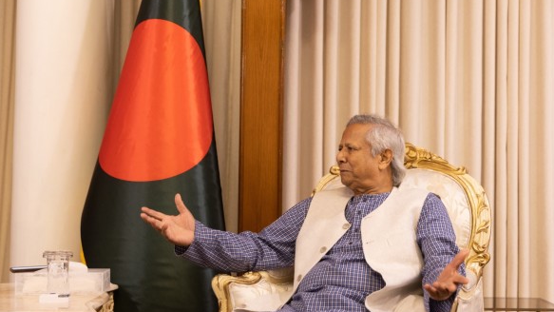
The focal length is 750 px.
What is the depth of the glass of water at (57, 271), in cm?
254.3
